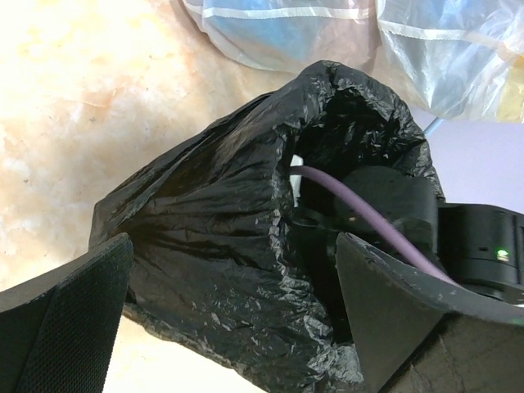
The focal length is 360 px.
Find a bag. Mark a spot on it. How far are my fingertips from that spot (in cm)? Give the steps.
Where the fingertips would meet: pixel (234, 242), depth ≈ 14.9 cm
Bag: pixel (222, 298), depth ≈ 21.1 cm
Forward = object depth - fingertip depth = 21.1 - 14.9 = 6.2 cm
Right of the fingertips ≈ -0.7 cm
Down from the fingertips ≈ 4.2 cm
Distance = √(forward² + right² + down²) = √(6.2² + (-0.7)² + 4.2²) = 7.5 cm
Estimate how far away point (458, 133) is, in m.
0.71
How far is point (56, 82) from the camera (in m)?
0.39
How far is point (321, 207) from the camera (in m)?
0.28
